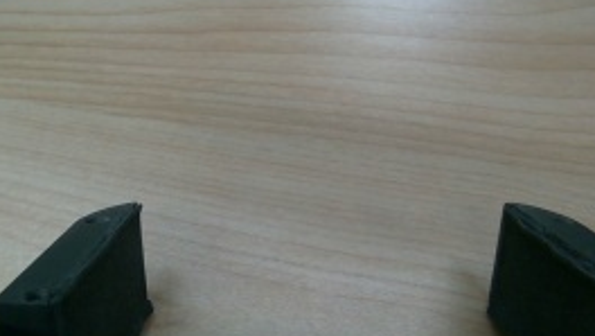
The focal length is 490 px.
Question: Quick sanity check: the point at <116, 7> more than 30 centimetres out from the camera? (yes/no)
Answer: No

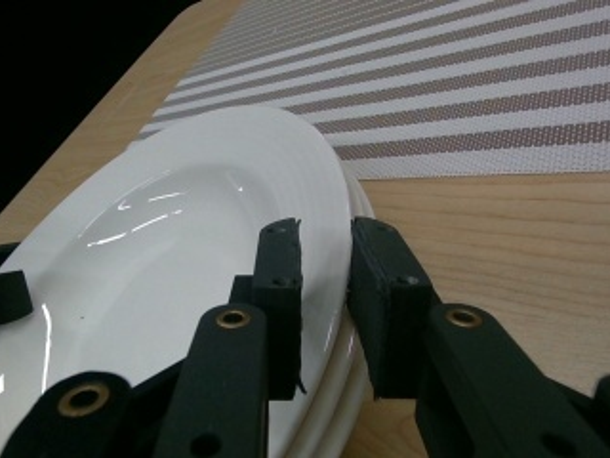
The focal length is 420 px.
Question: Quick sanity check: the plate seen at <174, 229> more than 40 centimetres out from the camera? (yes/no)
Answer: No

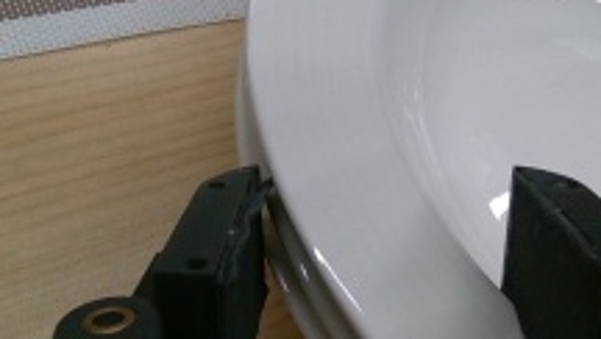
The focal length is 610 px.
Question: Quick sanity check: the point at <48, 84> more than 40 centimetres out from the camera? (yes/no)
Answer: No

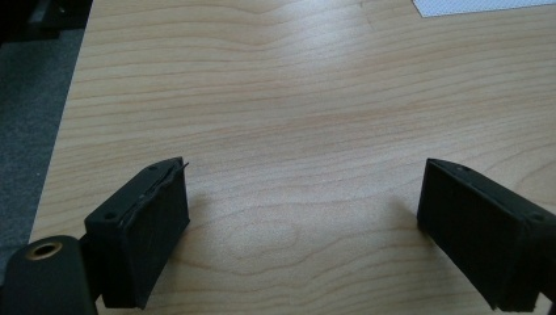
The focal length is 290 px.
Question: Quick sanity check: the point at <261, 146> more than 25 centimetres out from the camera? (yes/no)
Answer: No

